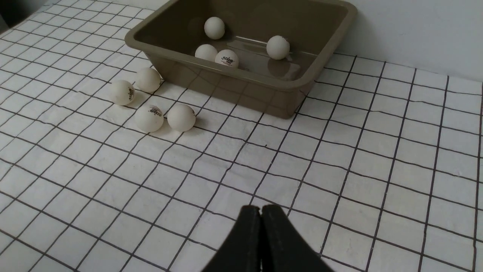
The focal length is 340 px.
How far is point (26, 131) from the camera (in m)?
0.55
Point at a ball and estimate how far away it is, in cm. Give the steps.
Position in the image: (277, 44)
Opposite edges: (278, 35), (278, 59)
Apparent size = 59 - 35 = 24 px
Actual size ≈ 4.1 cm
Depth = focal length * actual size / apparent size = 340 * 4.1 / 24 = 58.1 cm
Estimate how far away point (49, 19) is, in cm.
82.8
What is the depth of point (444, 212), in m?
0.39
